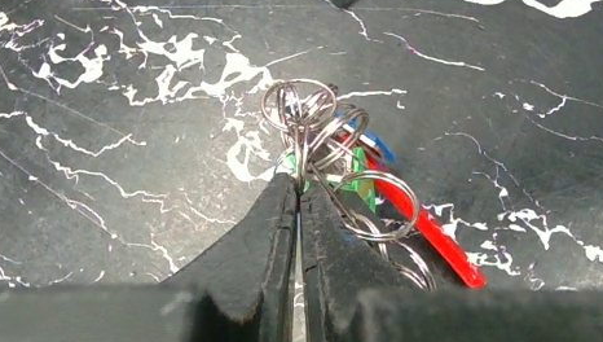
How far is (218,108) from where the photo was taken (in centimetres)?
28.1

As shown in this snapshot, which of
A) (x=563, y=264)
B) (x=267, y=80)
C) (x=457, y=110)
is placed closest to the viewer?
(x=563, y=264)

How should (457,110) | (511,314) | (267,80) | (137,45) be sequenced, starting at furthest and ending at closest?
(137,45)
(267,80)
(457,110)
(511,314)

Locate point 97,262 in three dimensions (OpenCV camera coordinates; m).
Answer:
(-0.092, 0.041, 0.259)

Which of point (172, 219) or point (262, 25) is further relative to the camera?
point (262, 25)

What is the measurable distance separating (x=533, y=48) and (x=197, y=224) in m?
0.181

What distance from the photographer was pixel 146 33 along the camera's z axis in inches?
12.21

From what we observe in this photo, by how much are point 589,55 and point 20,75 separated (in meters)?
0.301

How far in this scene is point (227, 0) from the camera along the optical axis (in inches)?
12.21

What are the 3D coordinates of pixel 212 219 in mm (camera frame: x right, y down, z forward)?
(-40, 22, 258)

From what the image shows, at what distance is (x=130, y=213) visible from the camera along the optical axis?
0.266 meters

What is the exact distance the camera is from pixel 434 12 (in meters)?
0.284

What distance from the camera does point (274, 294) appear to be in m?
0.080

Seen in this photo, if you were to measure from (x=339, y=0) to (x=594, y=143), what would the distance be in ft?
0.573

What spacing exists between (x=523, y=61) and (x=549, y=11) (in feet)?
0.111

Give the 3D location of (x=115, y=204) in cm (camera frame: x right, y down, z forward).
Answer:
(-8.8, 1.5, 26.9)

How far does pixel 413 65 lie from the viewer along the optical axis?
273 mm

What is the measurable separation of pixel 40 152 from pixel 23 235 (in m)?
0.044

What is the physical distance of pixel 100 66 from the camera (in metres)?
0.305

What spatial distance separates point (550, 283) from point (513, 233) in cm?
2.3

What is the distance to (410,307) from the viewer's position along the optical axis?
1.31 inches

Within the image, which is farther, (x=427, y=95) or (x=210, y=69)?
(x=210, y=69)

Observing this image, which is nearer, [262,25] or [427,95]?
[427,95]
